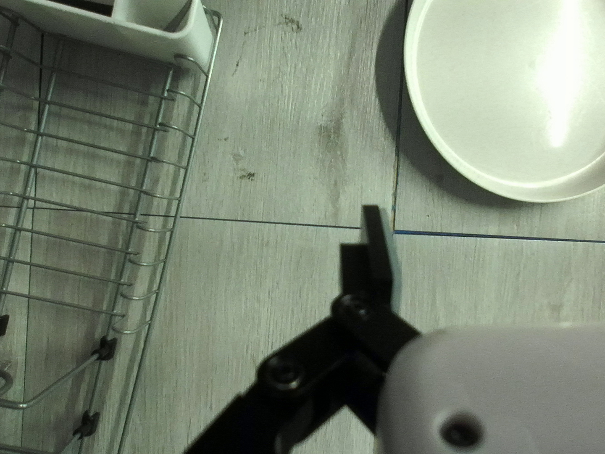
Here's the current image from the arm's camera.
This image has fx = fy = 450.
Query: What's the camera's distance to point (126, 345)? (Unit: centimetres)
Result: 40.4cm
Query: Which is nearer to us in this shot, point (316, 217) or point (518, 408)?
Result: Point (518, 408)
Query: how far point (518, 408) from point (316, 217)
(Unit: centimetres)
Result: 34.4cm
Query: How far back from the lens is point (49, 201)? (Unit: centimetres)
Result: 39.8cm
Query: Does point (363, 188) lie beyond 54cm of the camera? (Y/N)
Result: N
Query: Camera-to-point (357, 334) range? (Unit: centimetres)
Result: 9.7cm
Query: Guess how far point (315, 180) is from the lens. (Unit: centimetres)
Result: 40.5cm
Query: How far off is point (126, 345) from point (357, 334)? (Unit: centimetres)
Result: 35.7cm
